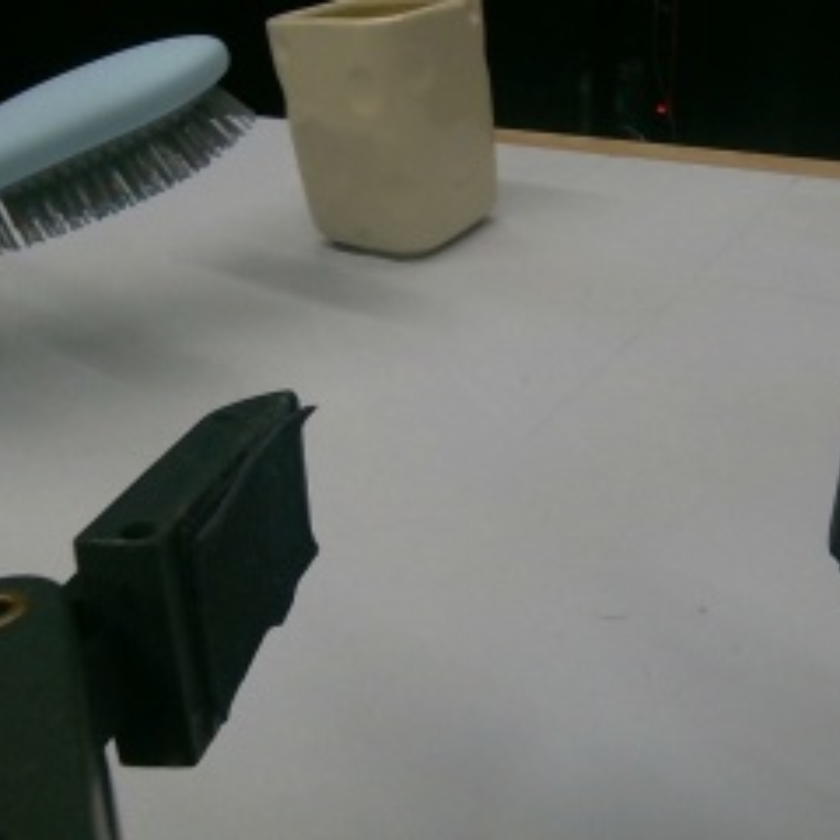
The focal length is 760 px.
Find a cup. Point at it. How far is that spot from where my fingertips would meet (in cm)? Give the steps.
Where the fingertips would meet: at (570, 464), depth ≈ 11.2 cm
Cup: at (386, 120), depth ≈ 33.1 cm
Ahead = object depth − fingertip depth = 33.1 − 11.2 = 21.9 cm
Right of the fingertips ≈ -6.2 cm
Down from the fingertips ≈ -13.7 cm
Straight-line distance = √(ahead² + right² + down²) = √(21.9² + (-6.2)² + (-13.7)²) = 26.6 cm
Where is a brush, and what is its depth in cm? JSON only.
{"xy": [68, 113], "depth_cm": 24.4}
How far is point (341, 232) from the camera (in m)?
0.382
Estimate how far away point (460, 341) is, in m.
0.303
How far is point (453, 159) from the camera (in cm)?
35.8
